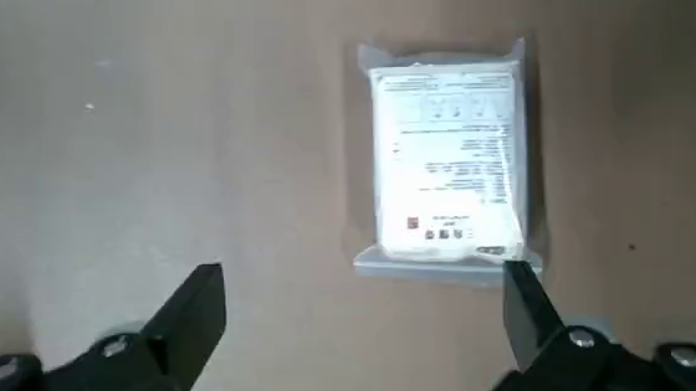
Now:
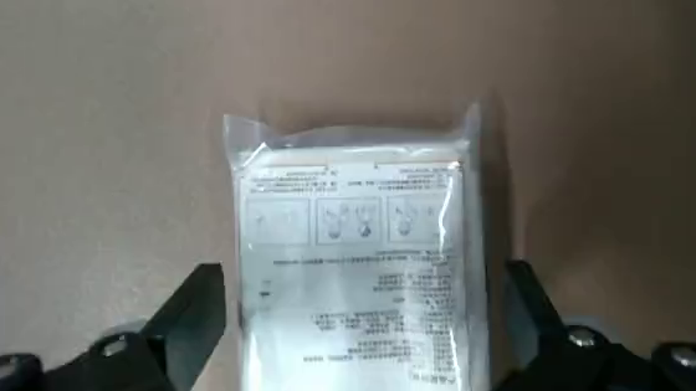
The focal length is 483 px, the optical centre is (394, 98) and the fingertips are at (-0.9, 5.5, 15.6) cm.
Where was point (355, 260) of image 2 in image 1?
[450, 131]
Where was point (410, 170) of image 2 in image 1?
[483, 77]
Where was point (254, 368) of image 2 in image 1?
[382, 200]
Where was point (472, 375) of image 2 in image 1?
[518, 201]
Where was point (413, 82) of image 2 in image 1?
[481, 23]
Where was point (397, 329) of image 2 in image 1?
[474, 172]
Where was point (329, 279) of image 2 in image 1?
[434, 142]
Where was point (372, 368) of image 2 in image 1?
[459, 194]
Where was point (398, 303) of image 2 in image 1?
[475, 157]
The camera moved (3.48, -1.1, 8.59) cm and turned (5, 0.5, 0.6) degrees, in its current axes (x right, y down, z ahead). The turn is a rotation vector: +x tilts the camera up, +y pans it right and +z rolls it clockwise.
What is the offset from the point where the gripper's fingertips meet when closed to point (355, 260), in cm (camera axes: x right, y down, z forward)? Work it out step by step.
Match in image 1: (450, 131)
Lens distortion: small
Without the rotation = (450, 131) rotated by (-5, -0.5, -0.6) degrees = (447, 173)
Disparity in x = 447 - 355 = 92 px
Pixels from centre = 447 - 394 = 53 px
Depth = (focal length * move right - pixels from centre * move ahead) / disparity = (483 * 3.48 - 53 * 8.59) / 92 = (1680.84 - 455.27) / 92 = 1225.57 / 92 = 13.3 cm
Right of the camera = (x - centre x) * depth / focal length = (355 - 394) * 13.3 / 483 = -1.1 cm
Down from the camera = (y - centre y) * depth / focal length = (260 - 98) * 13.3 / 483 = 4.5 cm
Offset = (right, down, depth) - fingertips = (-1.1, 4.5, 13.3) - (-0.9, 5.5, 15.6) = (-0.2, -1.0, -2.3) cm
Is that point where the fingertips would close? maybe
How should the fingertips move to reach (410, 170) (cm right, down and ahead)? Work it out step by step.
Match in image 1: (483, 77)
Lens distortion: small
Without the rotation = (483, 77) rotated by (-5, -0.5, -0.6) degrees = (479, 118)
Disparity in x = 479 - 410 = 69 px
Pixels from centre = 479 - 394 = 85 px
Depth = (focal length * move right - pixels from centre * move ahead) / disparity = (483 * 3.48 - 85 * 8.59) / 69 = (1680.84 - 730.15) / 69 = 950.69 / 69 = 13.8 cm
Right of the camera = (x - centre x) * depth / focal length = (410 - 394) * 13.8 / 483 = 0.5 cm
Down from the camera = (y - centre y) * depth / focal length = (170 - 98) * 13.8 / 483 = 2.1 cm
Offset = (right, down, depth) - fingertips = (0.5, 2.1, 13.8) - (-0.9, 5.5, 15.6) = (1.4, -3.4, -1.8) cm
Is that point where the fingertips would close? no
